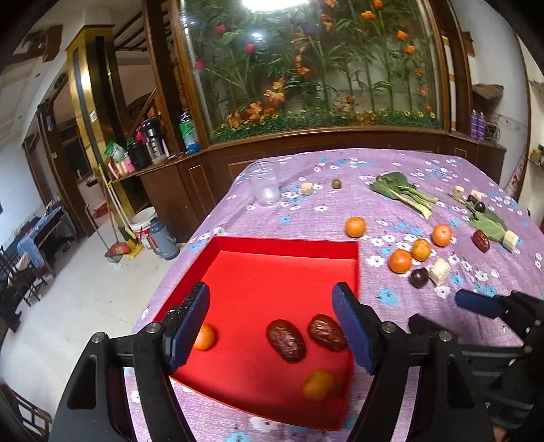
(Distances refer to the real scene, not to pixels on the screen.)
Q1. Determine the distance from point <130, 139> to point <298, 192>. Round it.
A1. 192 cm

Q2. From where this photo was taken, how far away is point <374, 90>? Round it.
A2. 104 cm

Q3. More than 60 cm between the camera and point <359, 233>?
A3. no

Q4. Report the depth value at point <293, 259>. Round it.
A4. 31 cm

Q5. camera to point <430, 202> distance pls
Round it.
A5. 35 cm

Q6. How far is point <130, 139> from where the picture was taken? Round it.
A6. 153 cm

